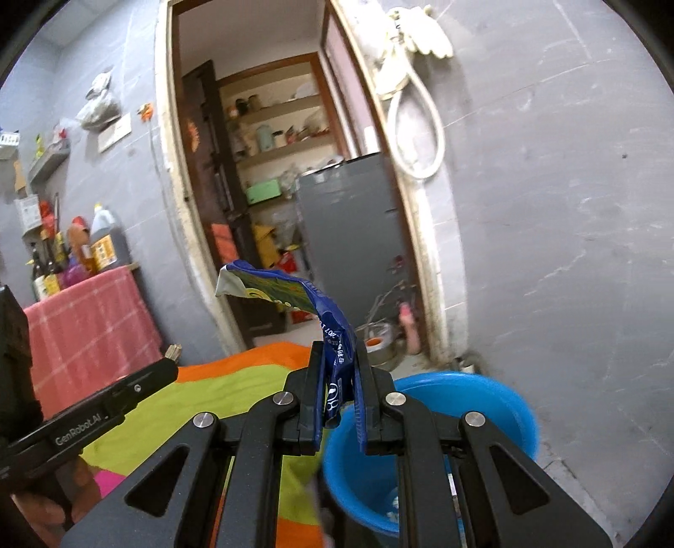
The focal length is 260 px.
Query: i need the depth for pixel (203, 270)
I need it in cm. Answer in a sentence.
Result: The distance from the camera to pixel (203, 270) is 73.5 cm.
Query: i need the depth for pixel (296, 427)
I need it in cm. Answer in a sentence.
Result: The distance from the camera to pixel (296, 427) is 6.8 cm.
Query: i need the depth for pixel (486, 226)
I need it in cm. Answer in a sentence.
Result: The distance from the camera to pixel (486, 226) is 60.6 cm.
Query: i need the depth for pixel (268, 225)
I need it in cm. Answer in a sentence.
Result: The distance from the camera to pixel (268, 225) is 169.9 cm.
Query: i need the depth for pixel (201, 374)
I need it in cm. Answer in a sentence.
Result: The distance from the camera to pixel (201, 374) is 37.1 cm.
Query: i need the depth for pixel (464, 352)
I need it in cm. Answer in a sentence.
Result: The distance from the camera to pixel (464, 352) is 89.9 cm.
